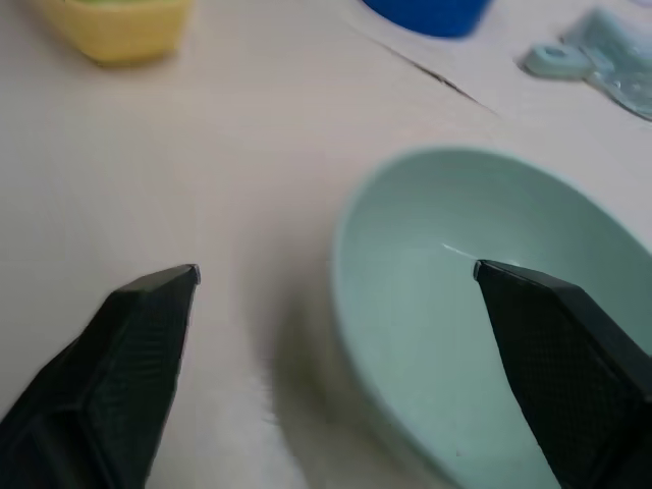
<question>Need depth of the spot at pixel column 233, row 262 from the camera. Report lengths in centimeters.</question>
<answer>Somewhere near 16.5 cm.</answer>
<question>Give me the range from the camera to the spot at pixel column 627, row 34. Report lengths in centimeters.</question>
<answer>It's 33.7 cm away.</answer>
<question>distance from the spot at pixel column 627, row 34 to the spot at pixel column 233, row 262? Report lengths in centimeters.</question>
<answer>They're about 38.9 cm apart.</answer>
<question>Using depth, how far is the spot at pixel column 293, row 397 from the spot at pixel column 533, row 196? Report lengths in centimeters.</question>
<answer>Somewhere around 12.6 cm.</answer>
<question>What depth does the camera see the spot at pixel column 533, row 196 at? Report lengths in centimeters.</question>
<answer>Approximately 16.7 cm.</answer>
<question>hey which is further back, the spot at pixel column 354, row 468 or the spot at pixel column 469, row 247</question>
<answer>It's the spot at pixel column 469, row 247.</answer>
